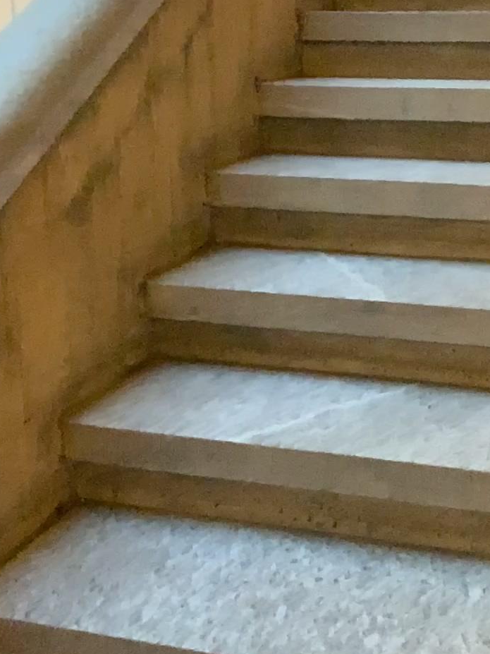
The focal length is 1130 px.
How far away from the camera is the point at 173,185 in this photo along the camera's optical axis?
215 cm

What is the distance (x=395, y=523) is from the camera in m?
1.63

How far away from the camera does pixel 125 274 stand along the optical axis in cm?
198

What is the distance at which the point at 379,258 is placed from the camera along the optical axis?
212cm

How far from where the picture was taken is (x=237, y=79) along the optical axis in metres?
2.46

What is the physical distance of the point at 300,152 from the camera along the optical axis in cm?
246

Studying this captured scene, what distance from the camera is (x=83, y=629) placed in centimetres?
146

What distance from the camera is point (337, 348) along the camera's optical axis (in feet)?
6.38

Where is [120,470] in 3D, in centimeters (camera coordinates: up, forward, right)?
(-22, 177, -19)

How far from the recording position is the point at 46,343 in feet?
5.70
